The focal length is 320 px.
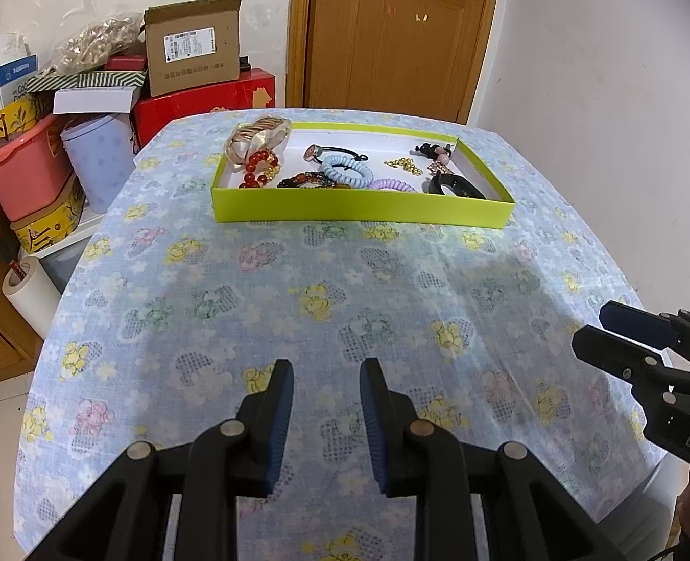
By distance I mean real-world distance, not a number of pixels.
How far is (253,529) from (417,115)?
4.685 ft

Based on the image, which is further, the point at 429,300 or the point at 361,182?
the point at 361,182

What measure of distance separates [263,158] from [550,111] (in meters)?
1.33

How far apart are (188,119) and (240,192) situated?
1.055 ft

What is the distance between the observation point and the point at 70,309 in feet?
0.56

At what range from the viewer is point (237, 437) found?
0.233ft

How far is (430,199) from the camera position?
0.26 meters

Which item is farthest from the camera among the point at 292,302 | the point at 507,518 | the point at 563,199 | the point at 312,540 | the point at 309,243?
the point at 563,199

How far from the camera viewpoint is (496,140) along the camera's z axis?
1.626ft

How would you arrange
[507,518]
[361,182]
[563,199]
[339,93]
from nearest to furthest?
1. [507,518]
2. [361,182]
3. [563,199]
4. [339,93]

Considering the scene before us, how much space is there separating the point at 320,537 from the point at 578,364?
221 millimetres

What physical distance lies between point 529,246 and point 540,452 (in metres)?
0.21

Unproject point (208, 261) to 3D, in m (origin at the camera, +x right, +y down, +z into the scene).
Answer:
(-0.101, -0.015, 0.217)

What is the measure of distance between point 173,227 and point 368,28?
3.405ft

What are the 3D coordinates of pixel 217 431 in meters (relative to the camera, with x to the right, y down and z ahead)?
(-0.033, 0.040, 0.072)

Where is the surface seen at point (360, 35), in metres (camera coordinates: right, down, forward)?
(0.067, -0.838, 0.836)

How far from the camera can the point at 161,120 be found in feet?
2.10

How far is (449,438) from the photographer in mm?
73

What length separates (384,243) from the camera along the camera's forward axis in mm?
252

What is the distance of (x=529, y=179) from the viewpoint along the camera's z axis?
0.40 metres

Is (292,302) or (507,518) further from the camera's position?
(292,302)

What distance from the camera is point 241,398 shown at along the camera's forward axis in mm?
155
